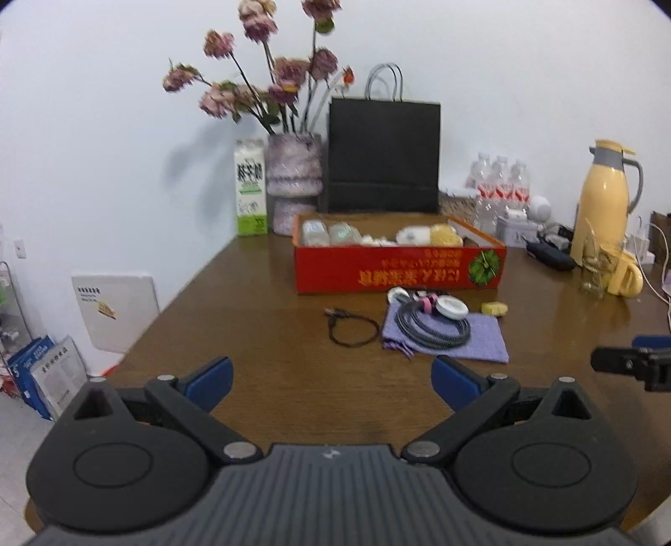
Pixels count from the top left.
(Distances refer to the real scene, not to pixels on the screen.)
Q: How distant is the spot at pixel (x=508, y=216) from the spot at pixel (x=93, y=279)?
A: 52.8 inches
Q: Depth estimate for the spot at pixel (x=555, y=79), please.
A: 24.0 inches
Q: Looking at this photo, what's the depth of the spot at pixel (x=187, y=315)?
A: 14.9 inches
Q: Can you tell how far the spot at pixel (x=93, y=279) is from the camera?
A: 35.2 inches
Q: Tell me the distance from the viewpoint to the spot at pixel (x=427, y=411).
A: 9.3 inches
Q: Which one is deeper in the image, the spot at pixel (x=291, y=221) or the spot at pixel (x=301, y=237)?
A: the spot at pixel (x=291, y=221)
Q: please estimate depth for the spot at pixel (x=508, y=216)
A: 27.2 inches
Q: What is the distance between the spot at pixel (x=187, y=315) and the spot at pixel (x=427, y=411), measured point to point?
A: 12.2 inches
